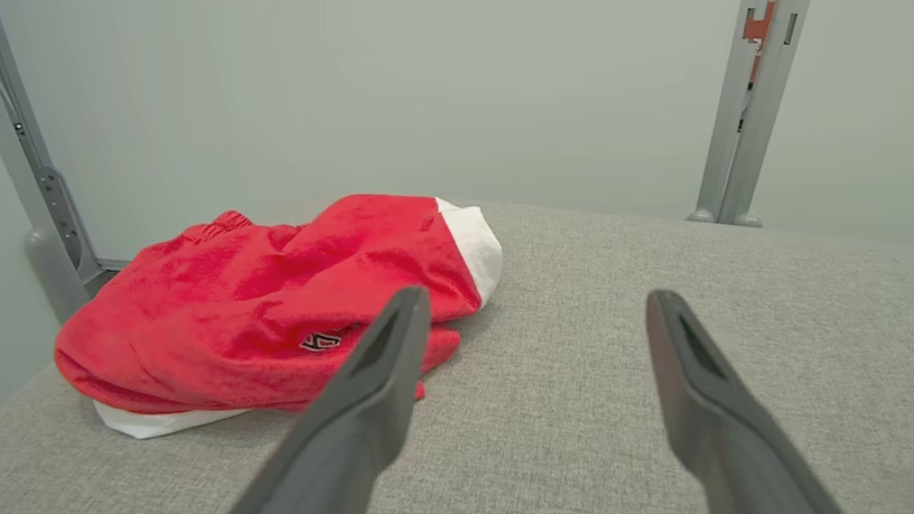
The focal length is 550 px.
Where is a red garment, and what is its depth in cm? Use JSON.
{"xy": [224, 326], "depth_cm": 22.8}
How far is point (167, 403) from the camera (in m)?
0.233
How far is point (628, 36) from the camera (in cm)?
66.4
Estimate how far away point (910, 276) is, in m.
0.380
